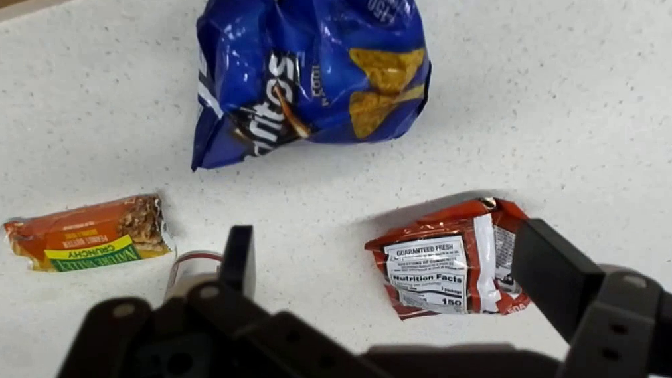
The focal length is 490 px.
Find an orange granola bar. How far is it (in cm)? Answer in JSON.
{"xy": [83, 235], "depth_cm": 33.2}
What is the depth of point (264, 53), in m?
0.224
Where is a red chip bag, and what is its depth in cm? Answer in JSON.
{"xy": [428, 272], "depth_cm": 32.8}
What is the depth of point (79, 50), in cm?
27.5
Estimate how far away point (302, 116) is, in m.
0.235
